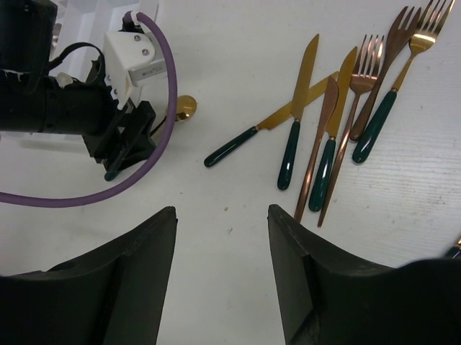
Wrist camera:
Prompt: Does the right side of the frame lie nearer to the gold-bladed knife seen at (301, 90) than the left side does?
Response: Yes

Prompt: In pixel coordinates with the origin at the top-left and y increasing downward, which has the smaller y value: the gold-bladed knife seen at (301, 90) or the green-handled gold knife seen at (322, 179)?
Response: The gold-bladed knife

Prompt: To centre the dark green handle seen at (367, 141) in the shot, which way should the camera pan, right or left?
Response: Right

